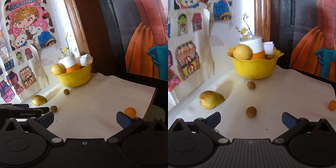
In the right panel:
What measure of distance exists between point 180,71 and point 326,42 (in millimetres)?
754

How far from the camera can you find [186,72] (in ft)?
0.76

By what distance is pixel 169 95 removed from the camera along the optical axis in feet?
0.62

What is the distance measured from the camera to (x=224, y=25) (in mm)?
323

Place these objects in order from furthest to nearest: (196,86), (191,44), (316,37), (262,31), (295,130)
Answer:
(316,37) → (262,31) → (196,86) → (191,44) → (295,130)

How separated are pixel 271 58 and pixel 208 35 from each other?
264mm

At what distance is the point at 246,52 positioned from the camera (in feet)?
0.93

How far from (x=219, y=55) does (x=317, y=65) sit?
24.40 inches

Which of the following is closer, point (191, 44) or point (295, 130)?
point (295, 130)

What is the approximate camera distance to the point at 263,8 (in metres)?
0.33

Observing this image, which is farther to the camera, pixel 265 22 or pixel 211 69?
pixel 265 22

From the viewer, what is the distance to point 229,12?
31.4cm

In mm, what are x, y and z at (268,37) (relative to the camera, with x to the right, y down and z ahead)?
(77, -220, 412)

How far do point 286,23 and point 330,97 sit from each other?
50.5 centimetres

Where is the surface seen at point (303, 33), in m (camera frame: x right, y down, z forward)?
(0.326, -0.328, 0.488)

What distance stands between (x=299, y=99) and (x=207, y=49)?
0.35 metres

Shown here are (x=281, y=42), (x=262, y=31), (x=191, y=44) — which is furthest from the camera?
(x=281, y=42)

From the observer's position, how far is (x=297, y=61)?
61.3 centimetres

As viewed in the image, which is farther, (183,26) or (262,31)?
(262,31)

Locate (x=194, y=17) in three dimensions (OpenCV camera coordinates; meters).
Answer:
(-0.168, -0.200, 0.196)

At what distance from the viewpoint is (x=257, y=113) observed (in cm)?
24.3

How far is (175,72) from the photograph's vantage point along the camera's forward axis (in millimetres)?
196

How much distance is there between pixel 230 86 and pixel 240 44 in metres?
0.15
